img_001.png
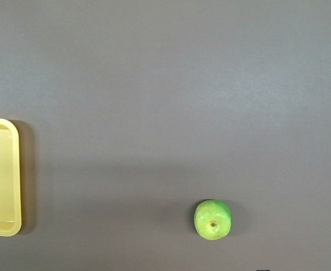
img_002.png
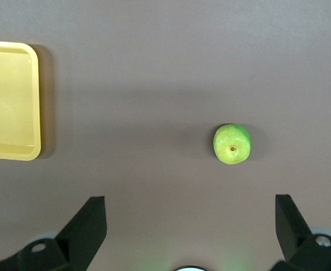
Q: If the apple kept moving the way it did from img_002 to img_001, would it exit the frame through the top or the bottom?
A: the bottom
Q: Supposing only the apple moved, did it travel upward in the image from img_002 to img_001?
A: no
